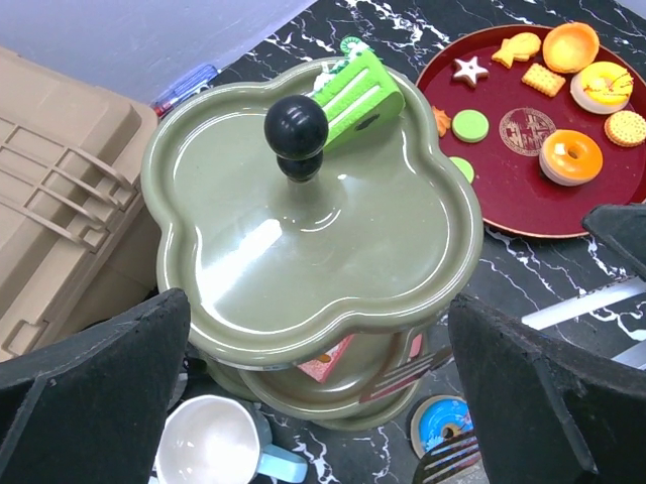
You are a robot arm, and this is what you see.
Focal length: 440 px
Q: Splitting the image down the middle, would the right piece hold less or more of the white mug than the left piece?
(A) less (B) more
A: (A)
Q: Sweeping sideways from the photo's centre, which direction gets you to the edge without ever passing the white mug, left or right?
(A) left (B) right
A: (B)
